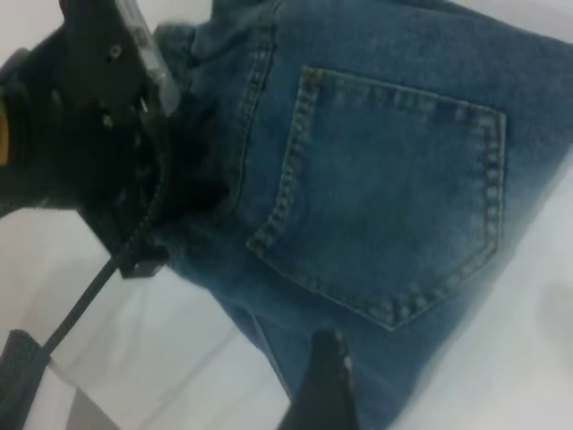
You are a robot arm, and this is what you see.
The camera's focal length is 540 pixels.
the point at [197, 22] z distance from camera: 39 centimeters.
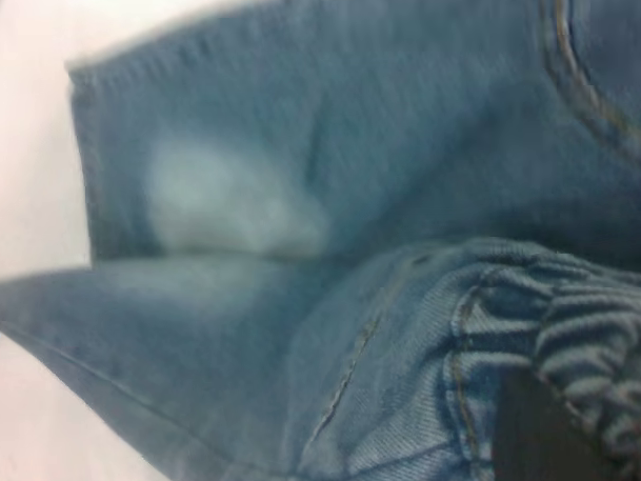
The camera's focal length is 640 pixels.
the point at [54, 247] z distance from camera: 51 centimeters.
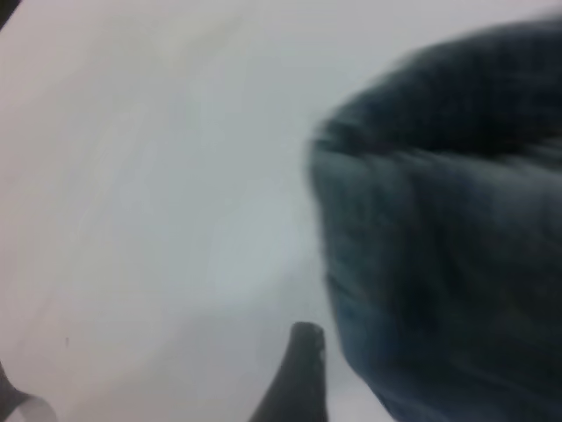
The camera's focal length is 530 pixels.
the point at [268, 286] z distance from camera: 28 centimeters.
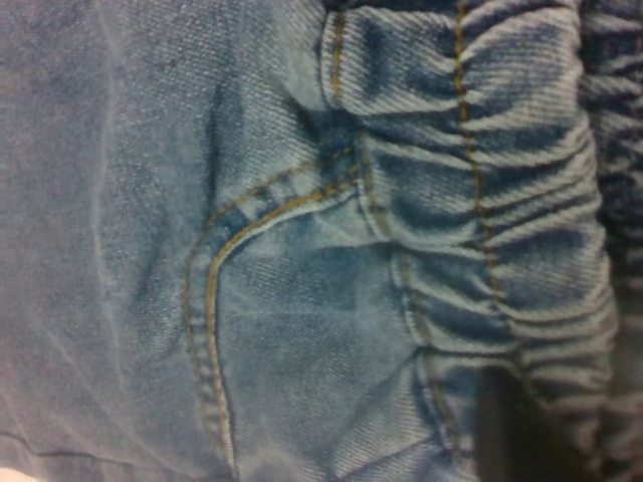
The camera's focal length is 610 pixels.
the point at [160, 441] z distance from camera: 19 centimeters.
